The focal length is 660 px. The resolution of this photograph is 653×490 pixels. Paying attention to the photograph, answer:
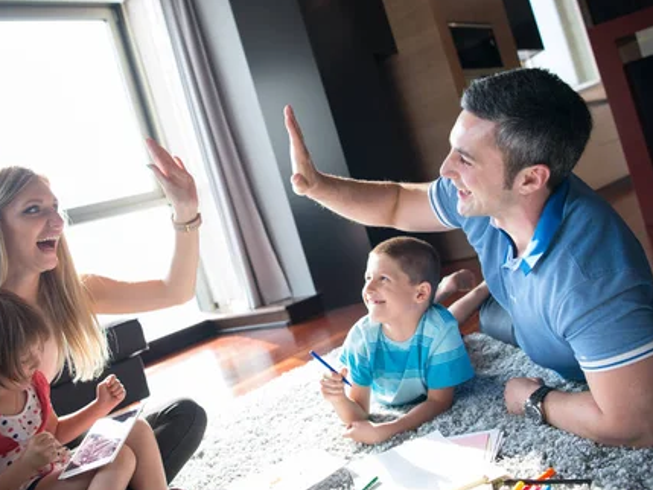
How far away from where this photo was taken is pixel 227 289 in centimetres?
425

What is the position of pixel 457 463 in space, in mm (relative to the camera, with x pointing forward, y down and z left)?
(1274, 415, -248)

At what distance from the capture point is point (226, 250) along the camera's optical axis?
4176 mm

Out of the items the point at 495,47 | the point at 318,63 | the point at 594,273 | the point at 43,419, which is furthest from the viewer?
the point at 495,47

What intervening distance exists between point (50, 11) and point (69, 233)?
138cm

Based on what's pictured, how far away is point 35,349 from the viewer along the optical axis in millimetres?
1289

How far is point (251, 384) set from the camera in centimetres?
255

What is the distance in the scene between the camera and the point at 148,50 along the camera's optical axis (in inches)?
167

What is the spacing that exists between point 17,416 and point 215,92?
2980 millimetres

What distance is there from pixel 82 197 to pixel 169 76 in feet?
3.01

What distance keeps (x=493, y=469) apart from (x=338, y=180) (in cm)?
84

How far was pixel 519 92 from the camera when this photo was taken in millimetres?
1247

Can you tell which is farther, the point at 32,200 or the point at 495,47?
the point at 495,47

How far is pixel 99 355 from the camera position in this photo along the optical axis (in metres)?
1.69

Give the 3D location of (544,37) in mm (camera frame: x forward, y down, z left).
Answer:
(7012, -2197, -2299)

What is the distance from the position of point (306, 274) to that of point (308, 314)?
0.26 m

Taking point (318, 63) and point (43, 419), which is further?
point (318, 63)

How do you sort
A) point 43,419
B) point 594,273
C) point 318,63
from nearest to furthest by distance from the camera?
point 594,273 → point 43,419 → point 318,63

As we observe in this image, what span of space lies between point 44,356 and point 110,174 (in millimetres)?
2886

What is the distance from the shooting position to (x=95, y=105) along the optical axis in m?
4.25

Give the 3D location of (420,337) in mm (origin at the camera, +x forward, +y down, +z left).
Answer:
(1654, 228, -234)

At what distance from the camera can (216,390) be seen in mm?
2621
